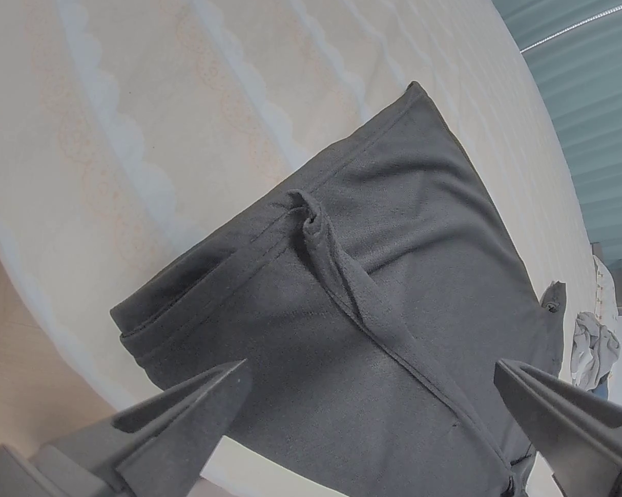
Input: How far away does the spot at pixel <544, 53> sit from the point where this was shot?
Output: Around 81.1 cm.
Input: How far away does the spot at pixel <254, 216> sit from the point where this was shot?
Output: Around 13.4 cm.
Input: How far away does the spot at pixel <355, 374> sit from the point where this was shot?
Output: Around 14.3 cm.
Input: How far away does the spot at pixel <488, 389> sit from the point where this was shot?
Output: Around 21.2 cm.
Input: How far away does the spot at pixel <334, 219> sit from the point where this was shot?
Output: Around 15.8 cm.
